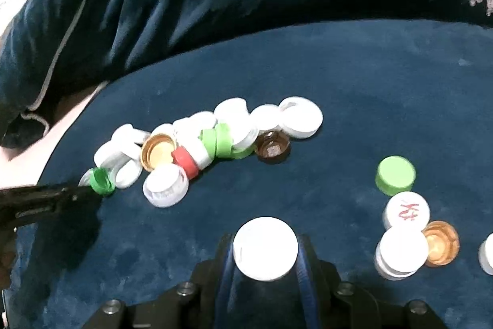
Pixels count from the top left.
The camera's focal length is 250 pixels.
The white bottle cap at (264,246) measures 0.031 m across.
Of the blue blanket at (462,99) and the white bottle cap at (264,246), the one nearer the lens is the white bottle cap.
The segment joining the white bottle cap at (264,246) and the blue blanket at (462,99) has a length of 0.281 m.
